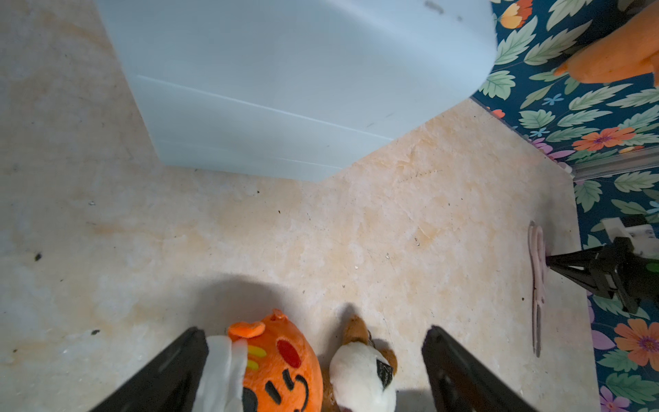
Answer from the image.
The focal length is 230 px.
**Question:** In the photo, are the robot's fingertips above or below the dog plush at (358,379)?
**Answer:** Above

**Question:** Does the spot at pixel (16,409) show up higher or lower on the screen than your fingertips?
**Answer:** Lower

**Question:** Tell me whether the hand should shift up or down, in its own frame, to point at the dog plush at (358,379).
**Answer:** Down

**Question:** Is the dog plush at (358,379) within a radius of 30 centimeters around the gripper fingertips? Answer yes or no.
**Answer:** Yes

